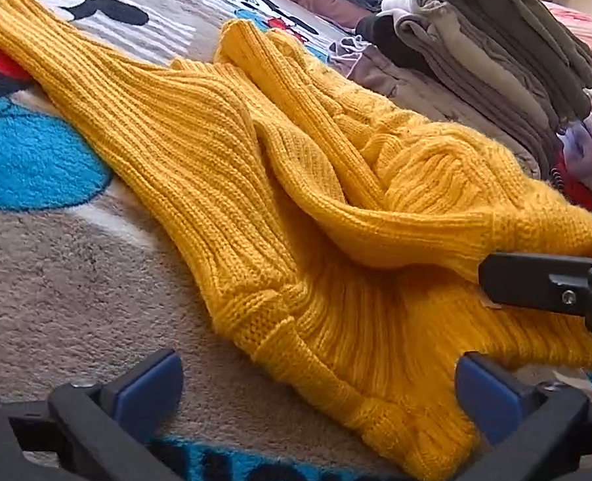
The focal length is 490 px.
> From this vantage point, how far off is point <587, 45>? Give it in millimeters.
461
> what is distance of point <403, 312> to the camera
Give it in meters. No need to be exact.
0.21
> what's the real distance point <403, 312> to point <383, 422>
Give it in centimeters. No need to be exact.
5
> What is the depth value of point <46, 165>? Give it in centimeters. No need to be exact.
19
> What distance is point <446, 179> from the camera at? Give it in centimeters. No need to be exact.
21
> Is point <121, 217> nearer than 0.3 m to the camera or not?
yes
